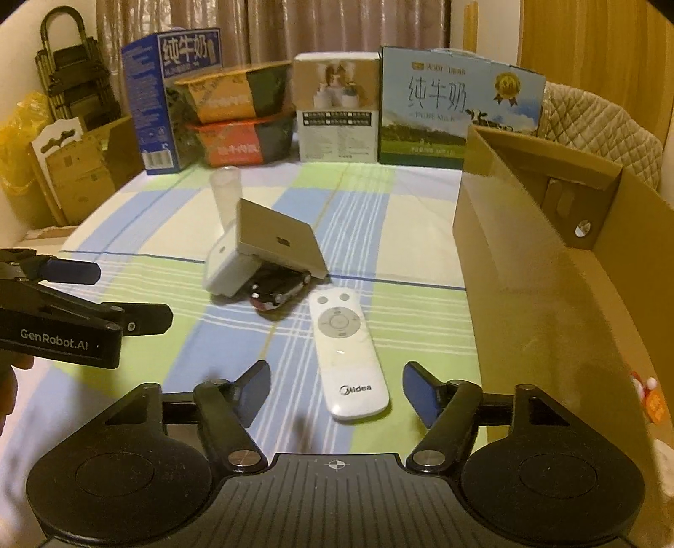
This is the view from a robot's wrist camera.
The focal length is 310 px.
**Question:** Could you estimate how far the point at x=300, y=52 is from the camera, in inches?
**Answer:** Roughly 43.8 in.

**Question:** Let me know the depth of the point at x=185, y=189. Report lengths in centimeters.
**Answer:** 45.8 cm.

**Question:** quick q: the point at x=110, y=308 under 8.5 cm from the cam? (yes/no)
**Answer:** no

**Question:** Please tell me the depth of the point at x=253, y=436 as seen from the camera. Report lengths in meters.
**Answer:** About 0.185 m from the camera.

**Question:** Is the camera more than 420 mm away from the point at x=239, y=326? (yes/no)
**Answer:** no

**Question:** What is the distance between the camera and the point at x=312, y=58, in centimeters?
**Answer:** I'd say 38.3 cm.

